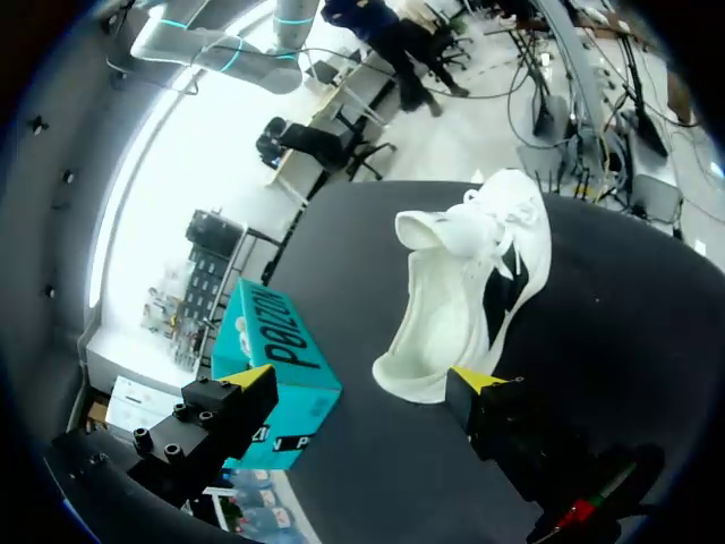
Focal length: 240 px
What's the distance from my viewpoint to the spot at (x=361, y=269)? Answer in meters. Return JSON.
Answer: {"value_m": 0.467}
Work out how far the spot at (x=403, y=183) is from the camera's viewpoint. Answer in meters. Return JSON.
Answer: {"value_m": 0.474}
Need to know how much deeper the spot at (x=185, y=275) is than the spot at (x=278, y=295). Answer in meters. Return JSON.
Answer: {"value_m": 1.600}
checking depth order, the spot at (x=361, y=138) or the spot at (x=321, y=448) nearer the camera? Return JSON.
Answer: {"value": "spot at (x=321, y=448)"}
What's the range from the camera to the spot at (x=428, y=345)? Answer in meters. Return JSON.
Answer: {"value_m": 0.217}
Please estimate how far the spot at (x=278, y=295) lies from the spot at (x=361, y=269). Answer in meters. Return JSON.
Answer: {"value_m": 0.304}
